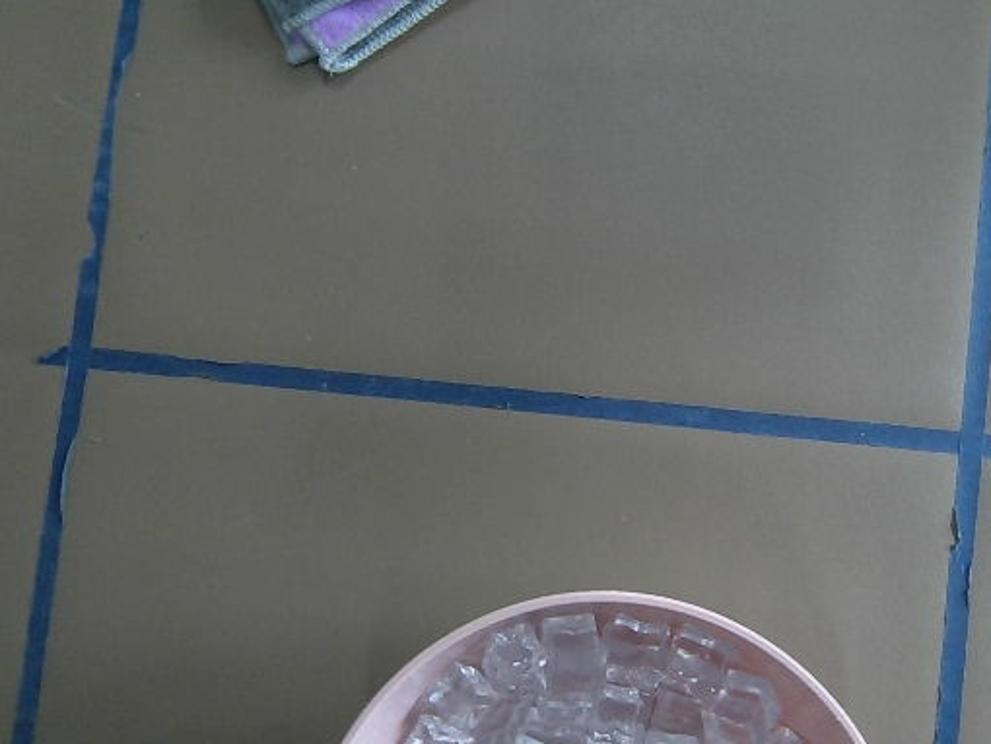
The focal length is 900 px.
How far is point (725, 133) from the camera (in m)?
0.407
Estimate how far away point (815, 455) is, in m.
0.397
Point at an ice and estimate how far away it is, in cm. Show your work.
Pixel: (513, 661)
Edges: (482, 658), (545, 658)
Apparent size = 545 - 482 = 63 px
Actual size ≈ 2.3 cm
Distance from the camera = focal length · actual size / apparent size = 900 · 2.3 / 63 = 32.9 cm
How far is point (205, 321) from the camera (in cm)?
40.9
